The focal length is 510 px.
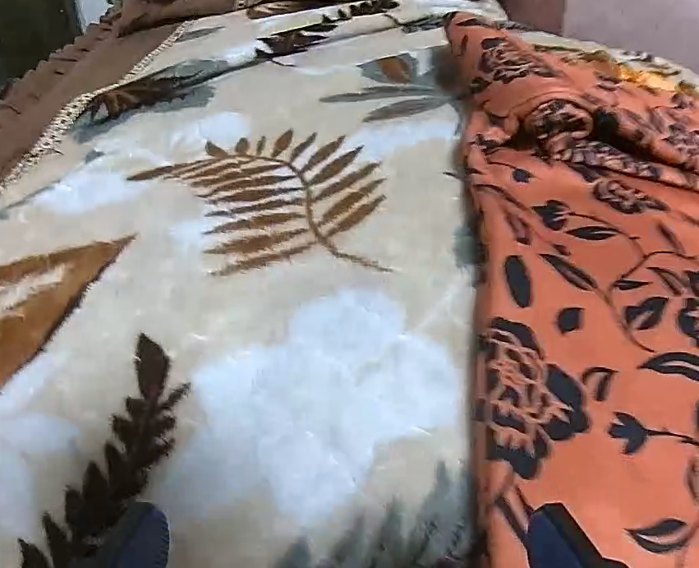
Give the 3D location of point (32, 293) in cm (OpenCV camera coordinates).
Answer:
(-17.3, -0.2, 23.9)

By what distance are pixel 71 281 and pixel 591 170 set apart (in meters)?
0.327

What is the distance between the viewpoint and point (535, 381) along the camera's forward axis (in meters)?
0.200

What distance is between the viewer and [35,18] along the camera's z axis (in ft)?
2.624

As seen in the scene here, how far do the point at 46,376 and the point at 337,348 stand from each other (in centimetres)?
13.9

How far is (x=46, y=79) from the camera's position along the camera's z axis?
0.444 m

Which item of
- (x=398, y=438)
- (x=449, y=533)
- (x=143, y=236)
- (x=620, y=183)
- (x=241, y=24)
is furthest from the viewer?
(x=241, y=24)

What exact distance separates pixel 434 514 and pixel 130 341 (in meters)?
0.154

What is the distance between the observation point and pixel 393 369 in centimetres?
20.9

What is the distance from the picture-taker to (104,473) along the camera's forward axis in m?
0.180

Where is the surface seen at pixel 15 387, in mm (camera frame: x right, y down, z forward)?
(-161, 43, 201)

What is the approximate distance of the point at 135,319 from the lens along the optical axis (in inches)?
8.94

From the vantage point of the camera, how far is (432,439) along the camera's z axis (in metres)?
0.189

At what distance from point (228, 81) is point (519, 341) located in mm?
345

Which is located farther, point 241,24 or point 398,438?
point 241,24

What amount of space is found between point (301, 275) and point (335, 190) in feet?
0.247

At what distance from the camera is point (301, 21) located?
47.8 centimetres

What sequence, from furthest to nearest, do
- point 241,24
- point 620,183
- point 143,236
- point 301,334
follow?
1. point 241,24
2. point 620,183
3. point 143,236
4. point 301,334

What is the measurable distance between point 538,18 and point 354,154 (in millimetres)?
478

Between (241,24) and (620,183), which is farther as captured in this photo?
(241,24)

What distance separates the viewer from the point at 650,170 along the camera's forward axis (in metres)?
0.330

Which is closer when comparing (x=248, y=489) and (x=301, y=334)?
(x=248, y=489)

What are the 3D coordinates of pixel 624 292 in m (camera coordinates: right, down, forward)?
(0.144, -0.001, 0.237)
